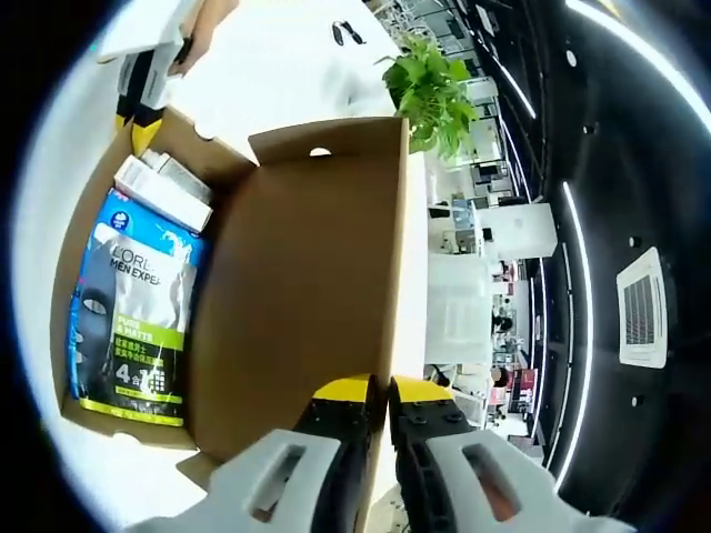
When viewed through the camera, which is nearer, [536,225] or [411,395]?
[411,395]

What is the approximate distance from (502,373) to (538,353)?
96.13 inches

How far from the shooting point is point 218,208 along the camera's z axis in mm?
215

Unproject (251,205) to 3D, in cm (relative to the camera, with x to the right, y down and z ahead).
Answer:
(-11.9, -6.5, 20.5)

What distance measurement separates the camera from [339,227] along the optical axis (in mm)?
178

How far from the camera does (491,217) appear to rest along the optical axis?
4.736 metres

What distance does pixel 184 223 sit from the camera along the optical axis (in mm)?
167

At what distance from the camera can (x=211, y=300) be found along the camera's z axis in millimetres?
177

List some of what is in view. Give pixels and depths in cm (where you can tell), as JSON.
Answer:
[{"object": "pouch", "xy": [134, 322]}, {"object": "open lid", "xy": [299, 277], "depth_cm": 17.0}, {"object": "green potted plant", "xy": [429, 89], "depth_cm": 40.6}, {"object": "small white box", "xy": [161, 189]}]

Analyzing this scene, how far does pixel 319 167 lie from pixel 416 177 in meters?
0.804

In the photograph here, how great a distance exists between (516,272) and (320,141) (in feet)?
18.269

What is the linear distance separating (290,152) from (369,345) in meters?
0.196

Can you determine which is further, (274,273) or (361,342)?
(274,273)

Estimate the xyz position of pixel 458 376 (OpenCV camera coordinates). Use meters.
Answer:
(0.853, 1.049, 2.051)

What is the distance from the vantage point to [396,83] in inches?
16.35

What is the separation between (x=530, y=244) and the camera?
167.14 inches

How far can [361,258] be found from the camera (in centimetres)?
16.6

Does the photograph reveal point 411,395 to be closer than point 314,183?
Yes
